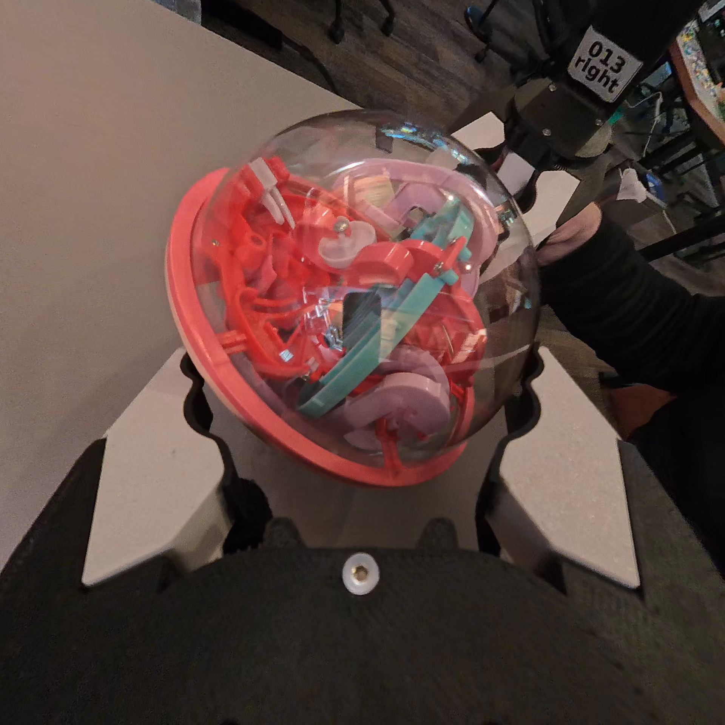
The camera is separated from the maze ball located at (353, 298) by four inches.
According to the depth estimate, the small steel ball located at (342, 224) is four inches from the camera.
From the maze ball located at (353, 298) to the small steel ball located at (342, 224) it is one inch.
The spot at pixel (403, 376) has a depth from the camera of four inches.
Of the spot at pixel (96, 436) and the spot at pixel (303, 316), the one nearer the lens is the spot at pixel (303, 316).
